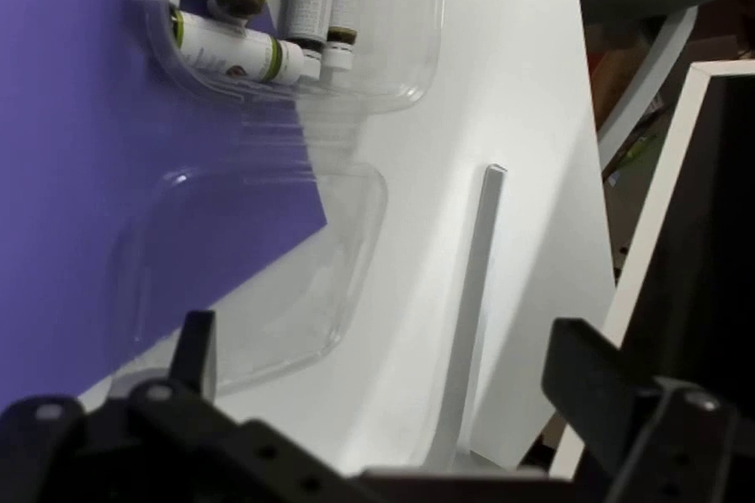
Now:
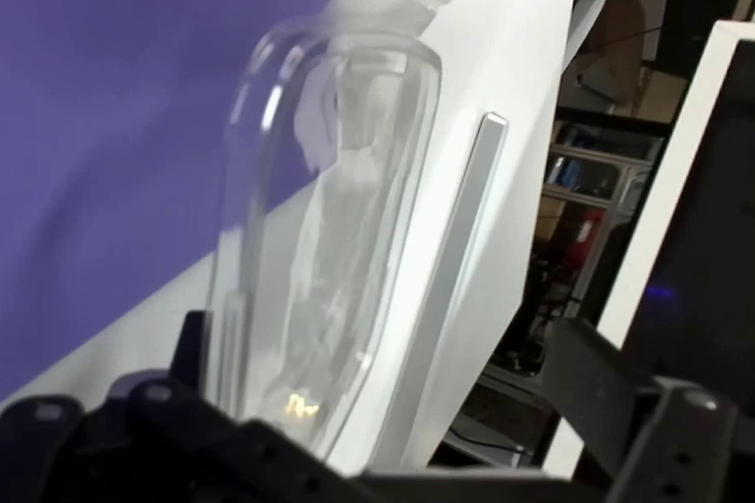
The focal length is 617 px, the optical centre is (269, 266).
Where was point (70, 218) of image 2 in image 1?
[146, 272]
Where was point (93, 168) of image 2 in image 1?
[155, 248]
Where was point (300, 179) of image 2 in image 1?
[297, 237]
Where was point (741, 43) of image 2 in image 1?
[715, 79]
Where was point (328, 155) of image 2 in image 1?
[316, 221]
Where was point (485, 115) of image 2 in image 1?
[488, 166]
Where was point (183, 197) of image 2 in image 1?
[211, 256]
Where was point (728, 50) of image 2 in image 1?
[702, 87]
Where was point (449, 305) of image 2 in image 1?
[480, 317]
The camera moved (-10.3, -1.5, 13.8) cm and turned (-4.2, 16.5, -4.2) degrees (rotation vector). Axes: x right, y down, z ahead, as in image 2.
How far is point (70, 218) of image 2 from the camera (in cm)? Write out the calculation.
In image 1: (146, 272)
Lens distortion: small
With the camera's turn undone = (146, 272) rotated by (4.2, -16.5, 4.2) degrees = (-55, 208)
Disparity in x = -55 − 70 = -125 px
Pixels from centre = -55 − 269 = -324 px
Depth = (focal length × move right − pixels from centre × move ahead) / disparity = (617 × (-10.3) − (-324) × 13.8) / (-125) = (-6355.1 − (-4471.2)) / (-125) = -1883.9 / (-125) = 15.1 cm
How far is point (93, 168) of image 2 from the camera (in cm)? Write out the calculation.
In image 1: (155, 248)
Lens distortion: small
With the camera's turn undone = (155, 248) rotated by (4.2, -16.5, 4.2) degrees = (-42, 182)
Disparity in x = -42 − 93 = -135 px
Pixels from centre = -42 − 269 = -311 px
Depth = (focal length × move right − pixels from centre × move ahead) / disparity = (617 × (-10.3) − (-311) × 13.8) / (-135) = (-6355.1 − (-4291.8)) / (-135) = -2063.3 / (-135) = 15.3 cm
